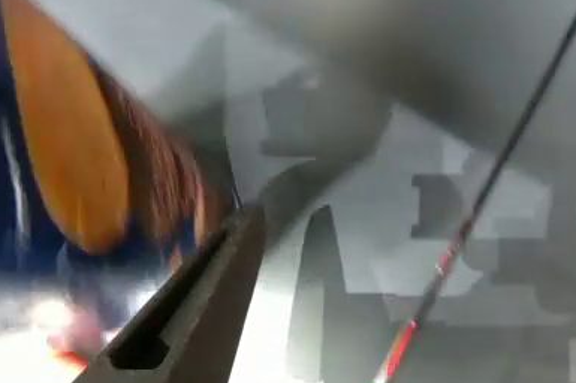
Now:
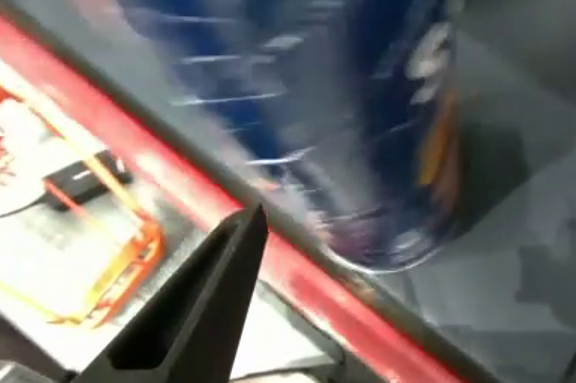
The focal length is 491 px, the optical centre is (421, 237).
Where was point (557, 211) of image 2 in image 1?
[348, 219]
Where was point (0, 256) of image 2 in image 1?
out of view
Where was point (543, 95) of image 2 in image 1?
[326, 74]
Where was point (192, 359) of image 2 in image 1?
on the gripper
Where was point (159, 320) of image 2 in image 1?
on the gripper
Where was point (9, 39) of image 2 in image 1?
out of view
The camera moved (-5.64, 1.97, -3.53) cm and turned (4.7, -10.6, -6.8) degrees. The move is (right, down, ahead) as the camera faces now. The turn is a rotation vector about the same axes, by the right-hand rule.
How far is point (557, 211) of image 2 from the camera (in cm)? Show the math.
Match in image 1: (348, 219)
Lens distortion: small
Without the rotation = (348, 219) rotated by (-4.7, 10.6, 6.8) degrees = (439, 256)
Parallax in x = 439 - 557 = -118 px
Pixels from centre = 439 - 421 = 18 px
Depth = (focal length * move right - pixels from centre * move ahead) / parallax = (491 * (-5.64) - 18 * (-3.53)) / (-118) = (-2769.24 - (-63.54)) / (-118) = -2705.7 / (-118) = 22.9 cm
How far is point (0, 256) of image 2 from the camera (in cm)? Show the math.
Match in image 1: out of view, so can't triangulate
Estimated depth ≈ 120.5 cm
